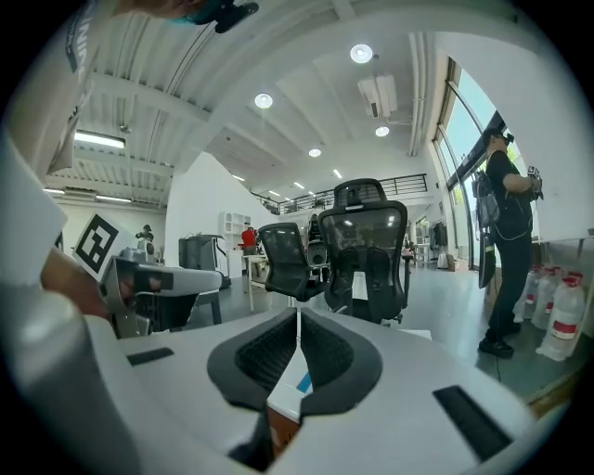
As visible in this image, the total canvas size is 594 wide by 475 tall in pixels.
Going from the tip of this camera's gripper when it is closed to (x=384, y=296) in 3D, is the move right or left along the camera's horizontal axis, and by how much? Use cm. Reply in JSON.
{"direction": "right", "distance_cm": 48.5}

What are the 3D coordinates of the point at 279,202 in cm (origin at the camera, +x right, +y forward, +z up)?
(-98.4, 695.3, 187.5)

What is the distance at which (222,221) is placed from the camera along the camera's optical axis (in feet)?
12.015

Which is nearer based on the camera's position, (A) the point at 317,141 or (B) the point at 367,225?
(B) the point at 367,225

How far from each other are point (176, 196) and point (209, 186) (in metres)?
1.068

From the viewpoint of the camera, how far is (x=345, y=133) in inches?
173.54

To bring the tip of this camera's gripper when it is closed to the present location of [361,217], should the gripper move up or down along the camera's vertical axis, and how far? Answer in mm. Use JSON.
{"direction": "up", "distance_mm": 175}

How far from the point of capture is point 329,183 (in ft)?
20.402

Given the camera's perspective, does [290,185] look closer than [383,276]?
No

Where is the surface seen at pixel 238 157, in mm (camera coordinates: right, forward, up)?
(-2842, 5787, 3895)

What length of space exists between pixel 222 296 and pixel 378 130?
6.454 metres

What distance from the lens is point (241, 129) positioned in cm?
426.1

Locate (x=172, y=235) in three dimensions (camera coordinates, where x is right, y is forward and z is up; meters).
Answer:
(-2.470, 2.187, 0.088)

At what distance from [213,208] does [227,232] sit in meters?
0.796

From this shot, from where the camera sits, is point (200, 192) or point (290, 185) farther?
point (290, 185)

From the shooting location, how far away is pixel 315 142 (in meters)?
5.202

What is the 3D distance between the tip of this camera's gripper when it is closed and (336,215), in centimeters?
76.5

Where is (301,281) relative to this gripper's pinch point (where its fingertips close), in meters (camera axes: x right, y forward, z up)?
(0.021, 0.933, -0.265)

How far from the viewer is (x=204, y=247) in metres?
2.278

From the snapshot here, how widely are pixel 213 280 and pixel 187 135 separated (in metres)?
2.639

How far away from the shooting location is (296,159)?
6.152 meters

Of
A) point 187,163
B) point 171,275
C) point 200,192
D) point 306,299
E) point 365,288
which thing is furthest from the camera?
point 200,192

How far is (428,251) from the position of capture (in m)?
3.742

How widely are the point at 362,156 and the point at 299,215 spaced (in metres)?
3.749

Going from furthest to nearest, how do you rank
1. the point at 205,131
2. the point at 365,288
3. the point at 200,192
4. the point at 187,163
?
the point at 200,192 > the point at 187,163 > the point at 205,131 > the point at 365,288

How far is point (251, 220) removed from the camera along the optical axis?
4.624 metres

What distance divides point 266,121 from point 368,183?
539.2 cm
